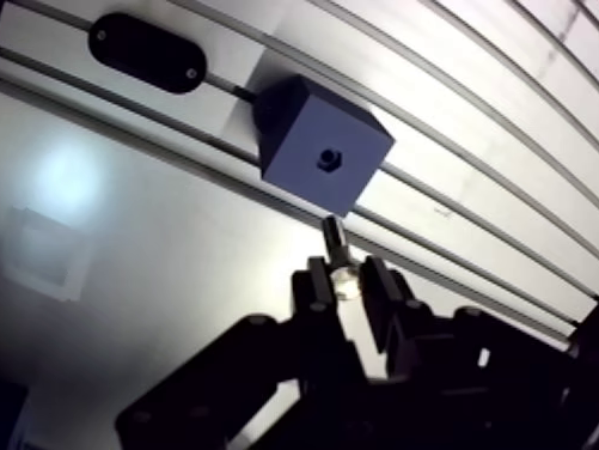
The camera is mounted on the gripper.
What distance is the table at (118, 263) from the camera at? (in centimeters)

42.9 cm

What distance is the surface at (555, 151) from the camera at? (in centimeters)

43.0 cm

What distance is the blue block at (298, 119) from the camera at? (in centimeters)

31.8 cm

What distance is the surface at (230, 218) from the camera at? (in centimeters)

41.9 cm

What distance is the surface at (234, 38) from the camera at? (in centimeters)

34.9 cm

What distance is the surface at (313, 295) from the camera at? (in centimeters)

15.0 cm

